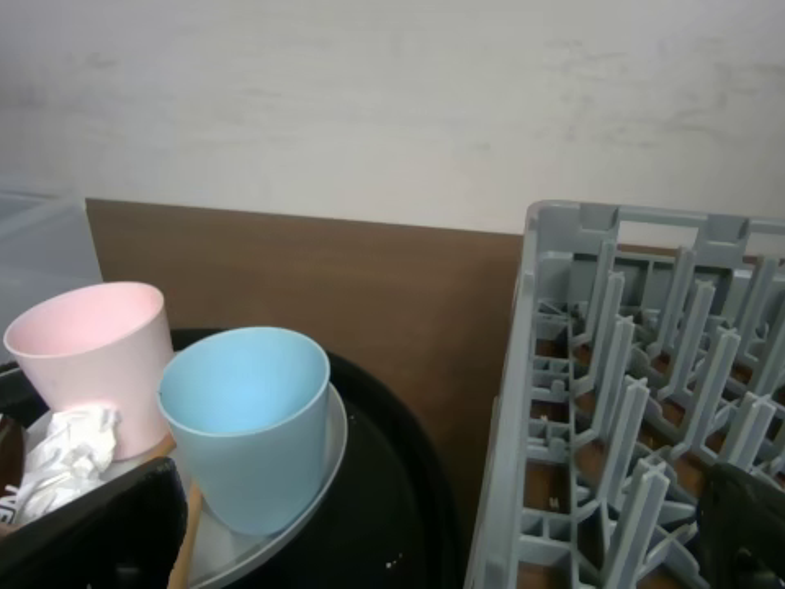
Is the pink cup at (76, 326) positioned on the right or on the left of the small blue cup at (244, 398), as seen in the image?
left
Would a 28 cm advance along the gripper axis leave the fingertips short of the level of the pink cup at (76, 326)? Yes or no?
no
